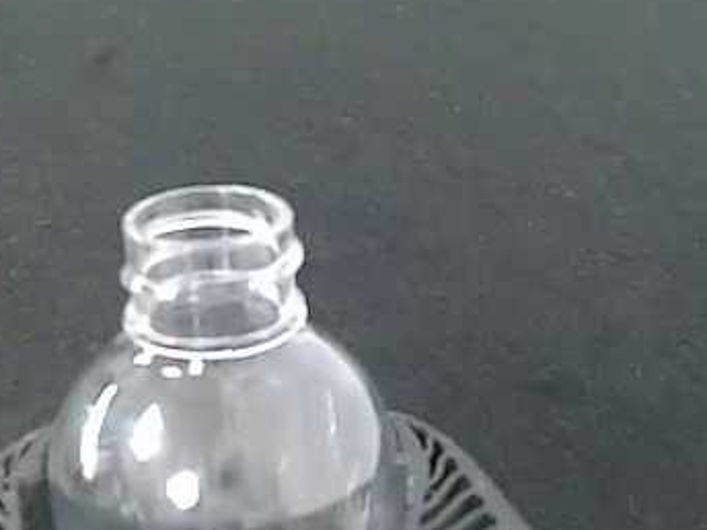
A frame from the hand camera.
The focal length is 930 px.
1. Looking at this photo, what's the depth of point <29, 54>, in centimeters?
38.6
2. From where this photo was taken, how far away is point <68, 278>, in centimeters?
31.8
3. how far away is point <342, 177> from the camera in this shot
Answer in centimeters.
34.4
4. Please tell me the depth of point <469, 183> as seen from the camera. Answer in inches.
13.5
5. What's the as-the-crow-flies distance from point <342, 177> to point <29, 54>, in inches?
5.9
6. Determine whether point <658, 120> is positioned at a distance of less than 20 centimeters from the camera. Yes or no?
No.
